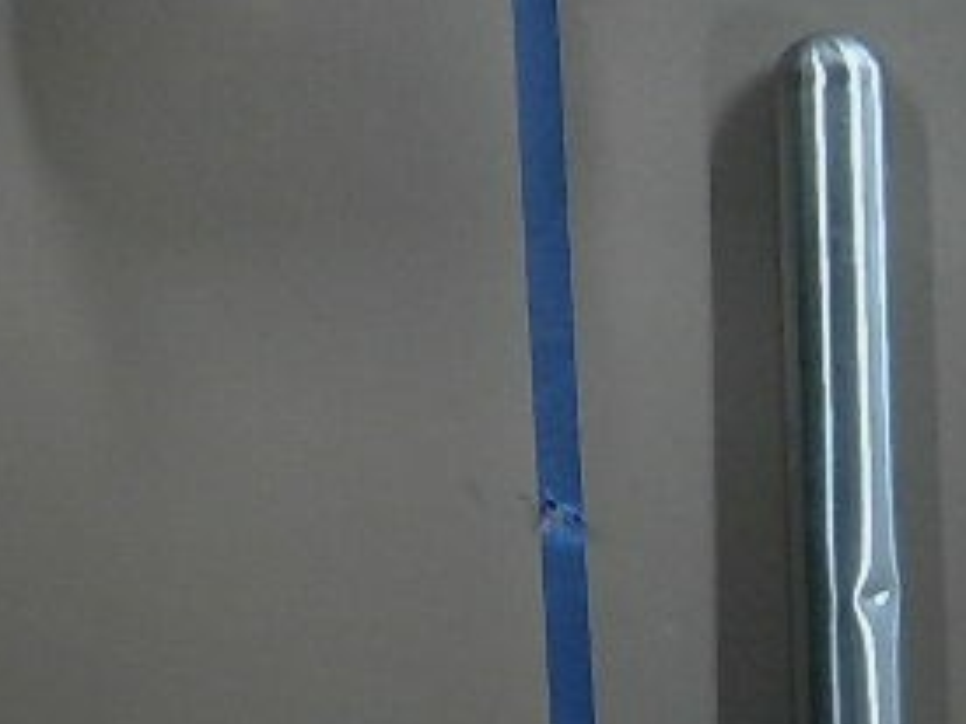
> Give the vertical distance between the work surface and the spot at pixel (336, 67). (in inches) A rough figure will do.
0 inches
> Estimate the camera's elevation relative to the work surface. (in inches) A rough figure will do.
14 inches
